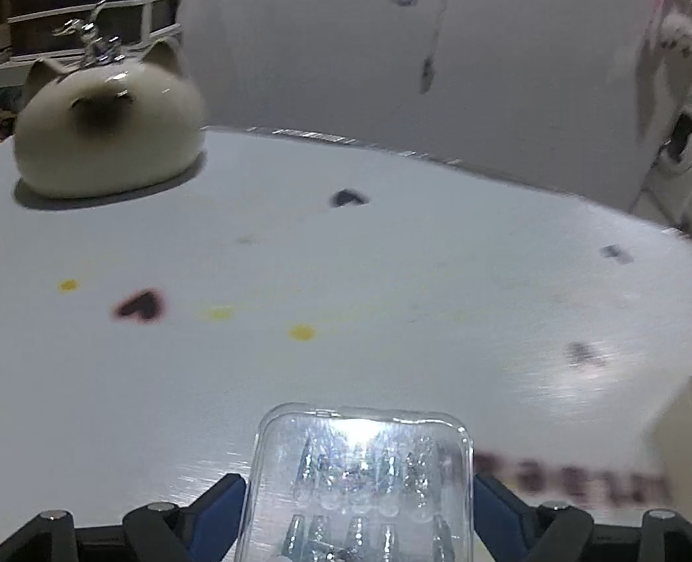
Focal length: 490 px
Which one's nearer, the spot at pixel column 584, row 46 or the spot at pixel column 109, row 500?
spot at pixel column 109, row 500
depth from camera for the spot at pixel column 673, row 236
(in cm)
48.7
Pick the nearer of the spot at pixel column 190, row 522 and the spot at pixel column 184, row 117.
spot at pixel column 190, row 522
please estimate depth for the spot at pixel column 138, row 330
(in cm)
26.9
